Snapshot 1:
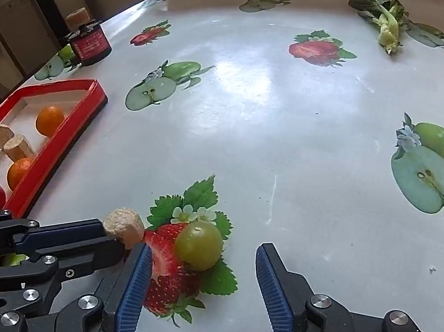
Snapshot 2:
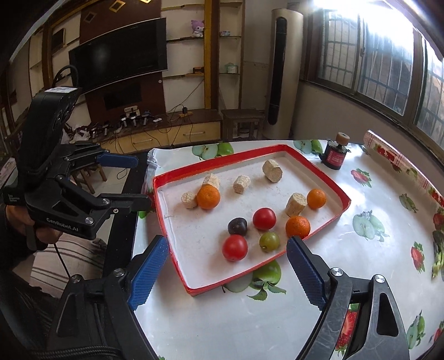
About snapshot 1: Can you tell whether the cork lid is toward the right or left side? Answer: Left
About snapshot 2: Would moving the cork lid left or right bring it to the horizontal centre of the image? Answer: Left
